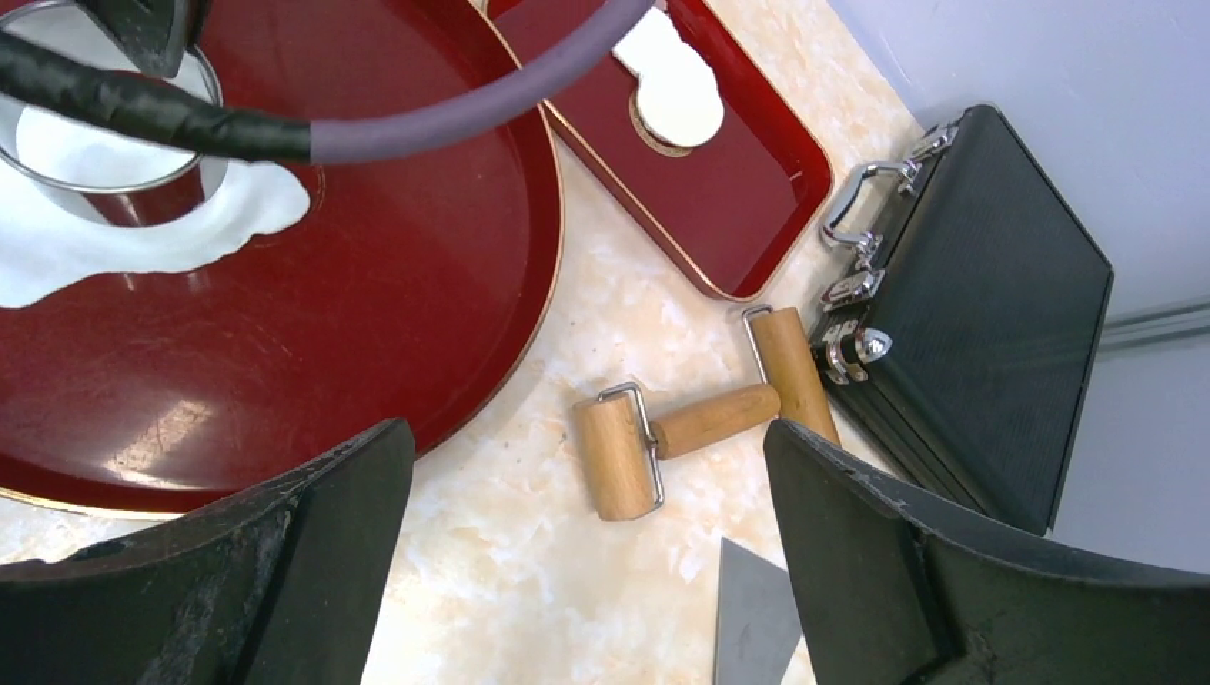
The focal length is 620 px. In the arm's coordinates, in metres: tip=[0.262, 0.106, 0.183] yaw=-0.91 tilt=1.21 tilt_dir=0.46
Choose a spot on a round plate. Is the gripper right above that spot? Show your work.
Round plate: pixel (187, 378)
Spot straight below the gripper: (426, 481)
Gap right in the image: about -0.102 m
Gap up in the image: about 0.037 m
Image right, in the arm's axes = (cos(yaw), sin(yaw)) = (cos(-0.91), sin(-0.91)) = (0.614, -0.790)
Image up, in the arm's axes = (-sin(yaw), cos(yaw)) = (0.790, 0.614)
Move = gap right * image right + gap up * image up = -0.102 * (0.614, -0.790) + 0.037 * (0.790, 0.614) = (-0.033, 0.103) m
Goal = tip + move = (0.262, 0.106) + (-0.033, 0.103) = (0.229, 0.209) m
Length of the move = sqrt((-0.033)^2 + 0.103^2) = 0.108 m
Lined up (within 0.02 m)? 0.108 >= 0.02, so no
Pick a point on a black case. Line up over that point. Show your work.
Black case: pixel (955, 336)
Spot straight below the gripper: (426, 481)
Gap right in the image: about 0.319 m
Gap up in the image: about 0.101 m
Image right, in the arm's axes = (cos(yaw), sin(yaw)) = (cos(-0.91), sin(-0.91)) = (0.614, -0.790)
Image up, in the arm's axes = (-sin(yaw), cos(yaw)) = (0.790, 0.614)
Move = gap right * image right + gap up * image up = 0.319 * (0.614, -0.790) + 0.101 * (0.790, 0.614) = (0.276, -0.190) m
Goal = tip + move = (0.262, 0.106) + (0.276, -0.190) = (0.538, -0.084) m
Length of the move = sqrt(0.276^2 + (-0.190)^2) = 0.335 m
Lined up already (within 0.02 m)? 0.335 >= 0.02, so no
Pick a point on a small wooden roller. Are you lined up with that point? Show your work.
Small wooden roller: pixel (628, 441)
Spot straight below the gripper: (426, 481)
Gap right in the image: about 0.094 m
Gap up in the image: about 0.022 m
Image right, in the arm's axes = (cos(yaw), sin(yaw)) = (cos(-0.91), sin(-0.91)) = (0.614, -0.790)
Image up, in the arm's axes = (-sin(yaw), cos(yaw)) = (0.790, 0.614)
Move = gap right * image right + gap up * image up = 0.094 * (0.614, -0.790) + 0.022 * (0.790, 0.614) = (0.075, -0.061) m
Goal = tip + move = (0.262, 0.106) + (0.075, -0.061) = (0.337, 0.045) m
Length of the move = sqrt(0.075^2 + (-0.061)^2) = 0.097 m
Lined up (within 0.02 m)? 0.097 >= 0.02, so no
